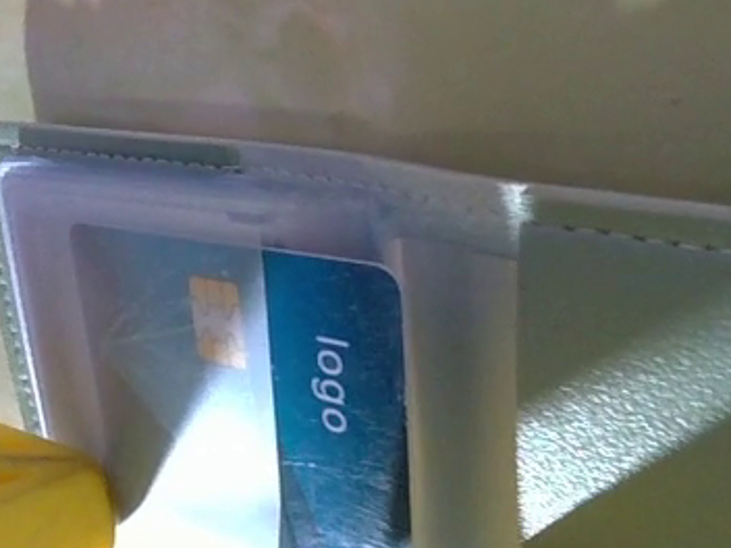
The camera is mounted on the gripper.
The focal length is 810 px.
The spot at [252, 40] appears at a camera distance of 10.0 cm.
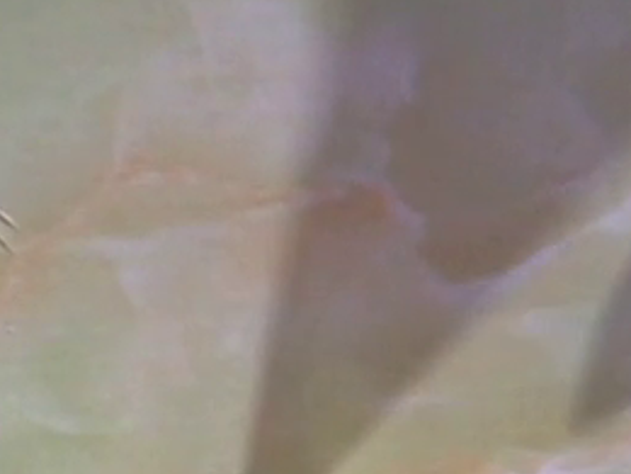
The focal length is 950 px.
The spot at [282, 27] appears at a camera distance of 8.3 cm.
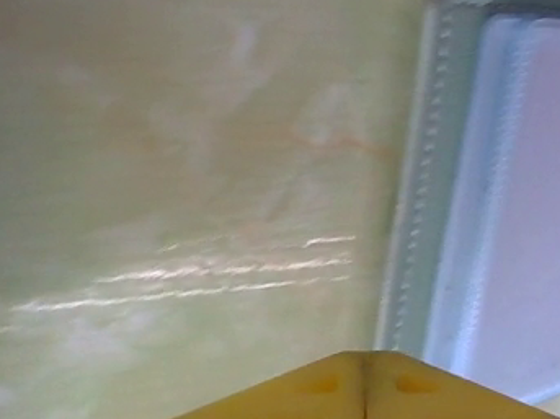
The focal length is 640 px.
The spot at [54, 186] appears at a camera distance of 10.1 cm.
